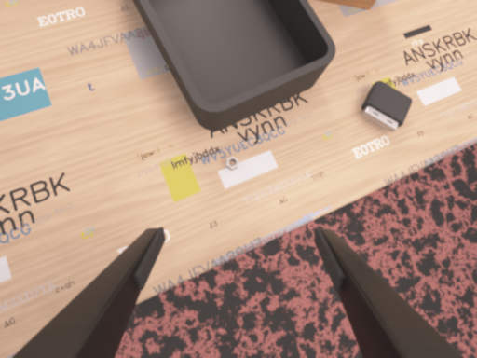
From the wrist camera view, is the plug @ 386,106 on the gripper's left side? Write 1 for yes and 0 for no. 0
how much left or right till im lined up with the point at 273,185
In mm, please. Best guess: 28 millimetres right.
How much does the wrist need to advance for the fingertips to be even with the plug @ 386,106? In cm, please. The plug @ 386,106: 11.1 centimetres.
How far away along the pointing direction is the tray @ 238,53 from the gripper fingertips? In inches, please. Looks like 5.4 inches.
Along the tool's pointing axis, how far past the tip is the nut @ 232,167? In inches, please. Roughly 2.8 inches.
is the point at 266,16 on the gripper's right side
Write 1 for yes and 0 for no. 1
